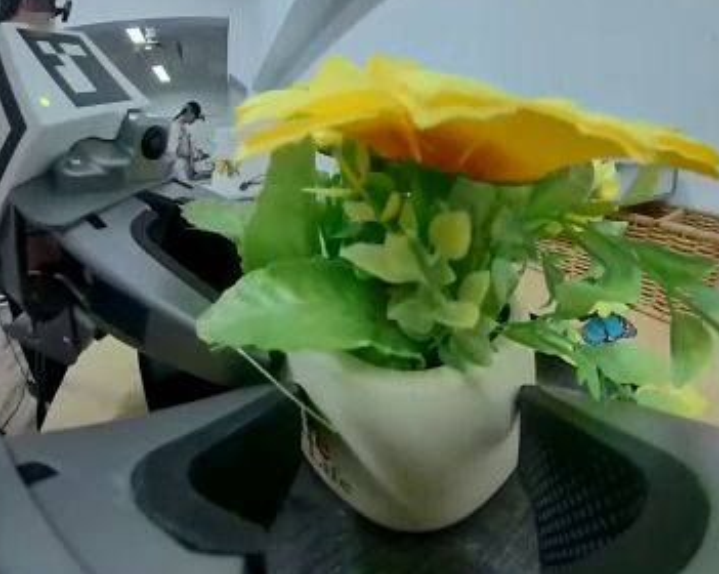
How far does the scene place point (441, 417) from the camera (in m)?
0.08

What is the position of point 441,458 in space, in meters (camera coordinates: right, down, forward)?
(0.022, 0.049, 0.082)

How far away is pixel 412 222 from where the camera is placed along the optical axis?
0.07 metres

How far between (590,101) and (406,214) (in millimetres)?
451

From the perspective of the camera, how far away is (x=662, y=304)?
8.22 inches

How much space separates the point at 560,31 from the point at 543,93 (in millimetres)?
100

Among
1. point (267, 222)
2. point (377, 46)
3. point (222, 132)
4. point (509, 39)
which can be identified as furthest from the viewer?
point (222, 132)

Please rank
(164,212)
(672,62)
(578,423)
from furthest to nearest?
(672,62)
(164,212)
(578,423)

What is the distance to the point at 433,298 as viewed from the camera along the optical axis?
0.07 m

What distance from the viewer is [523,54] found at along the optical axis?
37.0 centimetres

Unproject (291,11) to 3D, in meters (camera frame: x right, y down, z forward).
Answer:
(-0.313, -1.078, 0.952)

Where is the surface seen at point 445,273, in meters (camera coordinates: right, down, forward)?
(0.021, -0.003, 0.073)

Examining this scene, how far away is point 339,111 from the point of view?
5.8cm

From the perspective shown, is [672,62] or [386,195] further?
[672,62]

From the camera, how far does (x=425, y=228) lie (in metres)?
0.07

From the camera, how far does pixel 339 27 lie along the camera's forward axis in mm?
932

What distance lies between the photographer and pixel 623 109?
27.1cm

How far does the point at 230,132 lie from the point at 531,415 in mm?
1581

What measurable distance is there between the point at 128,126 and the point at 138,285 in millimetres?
85

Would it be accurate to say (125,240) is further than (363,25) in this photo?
No

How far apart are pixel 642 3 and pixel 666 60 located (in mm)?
86

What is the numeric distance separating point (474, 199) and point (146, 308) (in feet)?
0.37

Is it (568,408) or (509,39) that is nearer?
(568,408)
